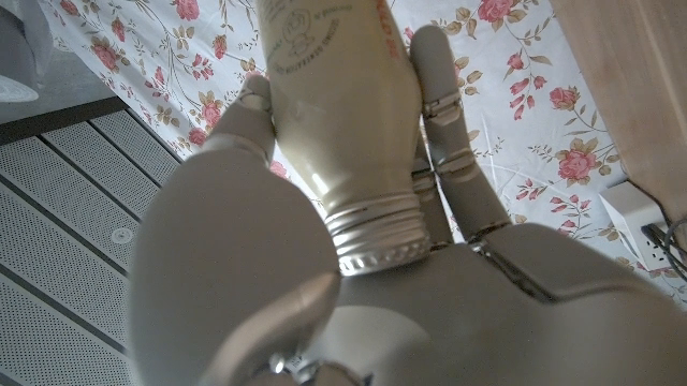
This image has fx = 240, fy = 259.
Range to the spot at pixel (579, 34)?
approx. 32.9 centimetres
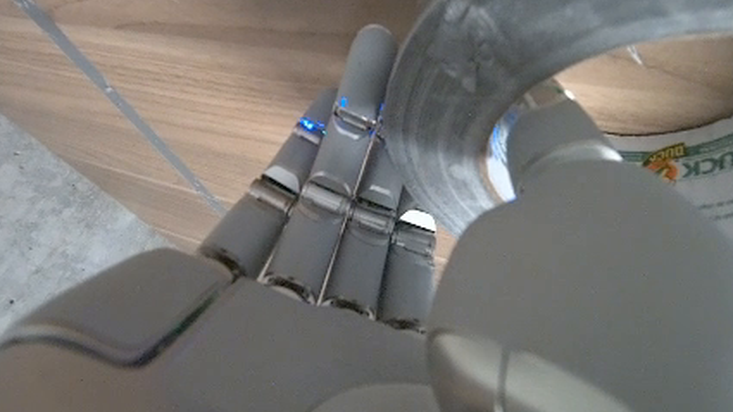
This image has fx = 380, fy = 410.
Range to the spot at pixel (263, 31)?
approx. 16.5 centimetres
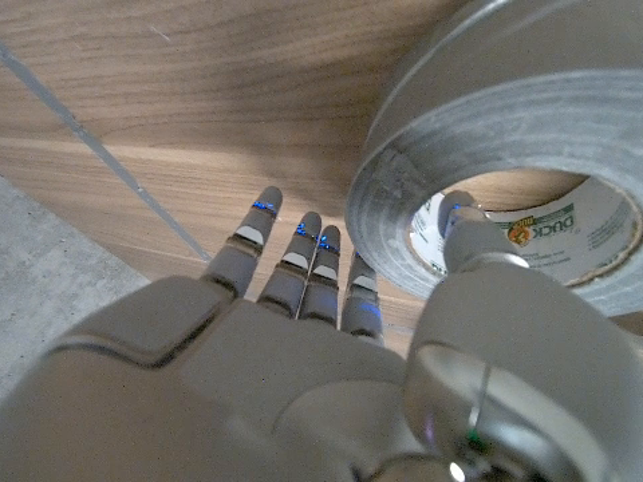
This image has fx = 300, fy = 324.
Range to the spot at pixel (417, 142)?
approx. 8.9 centimetres
